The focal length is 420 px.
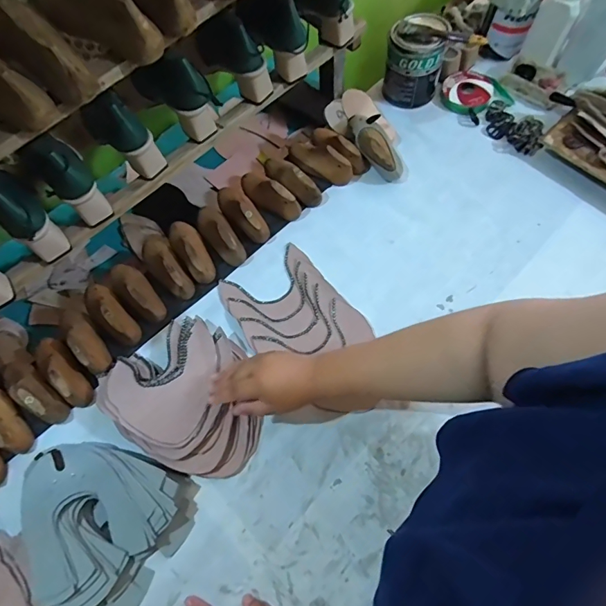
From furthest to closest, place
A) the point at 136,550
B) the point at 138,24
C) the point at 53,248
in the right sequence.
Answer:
the point at 53,248
the point at 136,550
the point at 138,24

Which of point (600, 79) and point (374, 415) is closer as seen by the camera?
point (374, 415)

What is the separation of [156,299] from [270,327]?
202mm

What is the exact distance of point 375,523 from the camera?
57.6cm

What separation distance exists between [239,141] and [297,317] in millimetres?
558

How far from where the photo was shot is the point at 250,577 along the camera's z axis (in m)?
0.565

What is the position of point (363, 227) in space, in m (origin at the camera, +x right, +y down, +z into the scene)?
(0.111, -0.138, 0.758)

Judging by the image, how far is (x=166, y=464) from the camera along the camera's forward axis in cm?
59.7

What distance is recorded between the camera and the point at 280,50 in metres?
0.699

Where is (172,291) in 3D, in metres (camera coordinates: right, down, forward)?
(-0.221, -0.020, 0.708)

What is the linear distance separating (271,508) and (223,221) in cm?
46.5

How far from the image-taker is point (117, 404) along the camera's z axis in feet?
1.970

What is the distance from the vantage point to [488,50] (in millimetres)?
866

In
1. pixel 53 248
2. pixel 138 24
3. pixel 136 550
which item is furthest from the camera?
pixel 53 248

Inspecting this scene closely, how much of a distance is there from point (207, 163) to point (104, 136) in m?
0.380

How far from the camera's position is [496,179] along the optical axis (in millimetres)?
781

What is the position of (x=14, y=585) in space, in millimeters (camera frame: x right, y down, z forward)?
(-387, 380, 568)

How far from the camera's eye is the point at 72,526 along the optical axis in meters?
0.557

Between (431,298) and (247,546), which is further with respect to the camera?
(431,298)

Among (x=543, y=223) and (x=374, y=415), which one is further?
(x=543, y=223)

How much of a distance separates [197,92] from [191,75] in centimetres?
2.5

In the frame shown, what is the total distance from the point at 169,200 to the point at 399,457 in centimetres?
73.8

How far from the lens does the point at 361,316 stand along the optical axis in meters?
0.687
